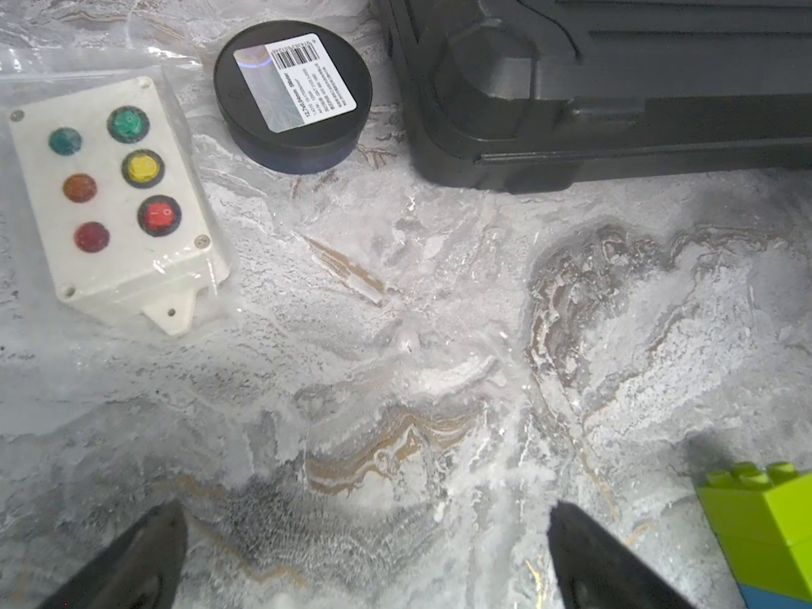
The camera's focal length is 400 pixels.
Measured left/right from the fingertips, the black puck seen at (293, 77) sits 3.9 cm to the left.
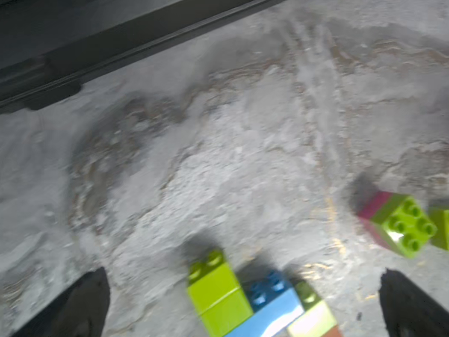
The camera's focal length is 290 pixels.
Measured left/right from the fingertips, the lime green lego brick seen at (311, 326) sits 4.8 cm to the right.
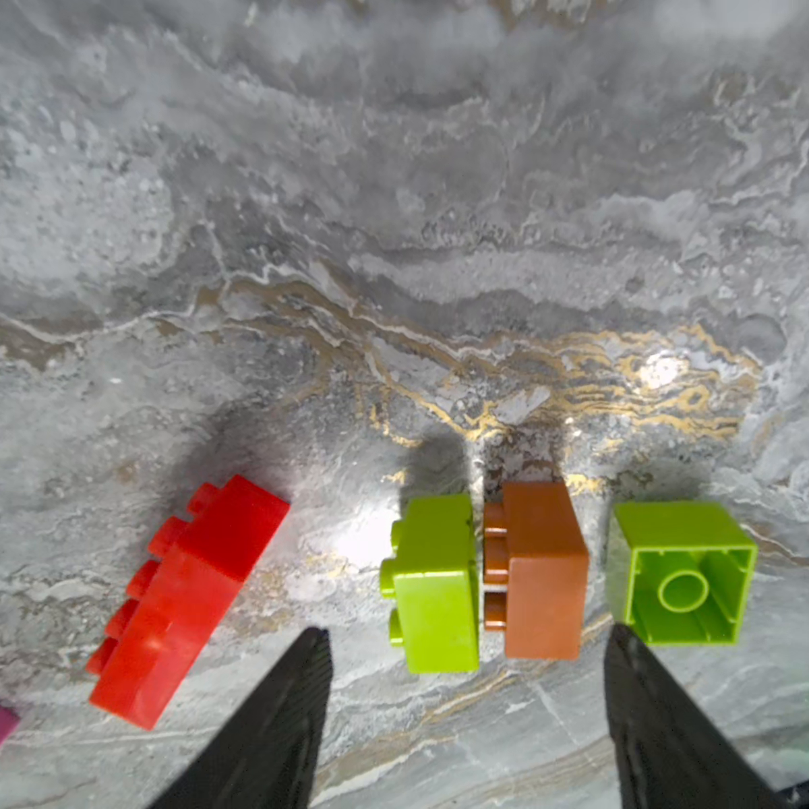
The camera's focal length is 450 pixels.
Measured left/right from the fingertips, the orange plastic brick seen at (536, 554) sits 1.5 cm to the right.
